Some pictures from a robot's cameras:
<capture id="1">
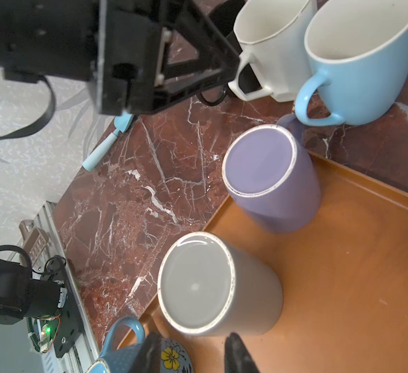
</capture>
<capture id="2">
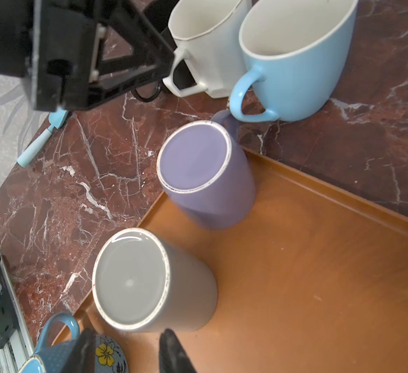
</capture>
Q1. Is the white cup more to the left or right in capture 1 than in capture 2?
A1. Right

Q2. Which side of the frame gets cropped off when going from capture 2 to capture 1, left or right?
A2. Right

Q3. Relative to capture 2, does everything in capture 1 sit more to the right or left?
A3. Right

